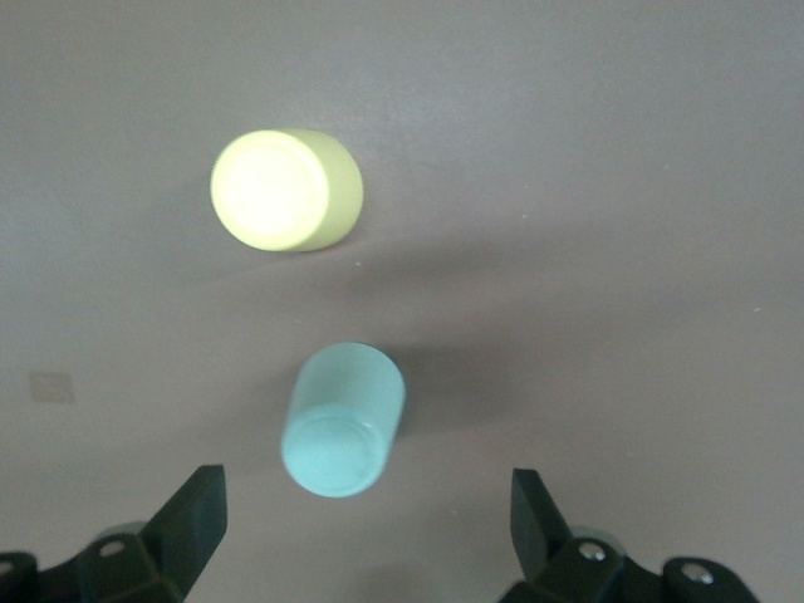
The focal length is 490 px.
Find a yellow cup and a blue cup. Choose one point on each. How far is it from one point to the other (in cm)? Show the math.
Yellow cup: pixel (285, 187), depth ≈ 22.9 cm
Blue cup: pixel (347, 401), depth ≈ 26.7 cm
Difference in the image plane ≈ 11.1 cm
Depth difference = 26.7 − 22.9 = 3.8 cm
Distance = √(difference in the image plane² + depth difference²) = √(11.1² + 3.8²) = 11.7 cm
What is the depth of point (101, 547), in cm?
10.3
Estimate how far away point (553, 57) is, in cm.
29.3
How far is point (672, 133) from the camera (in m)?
0.303
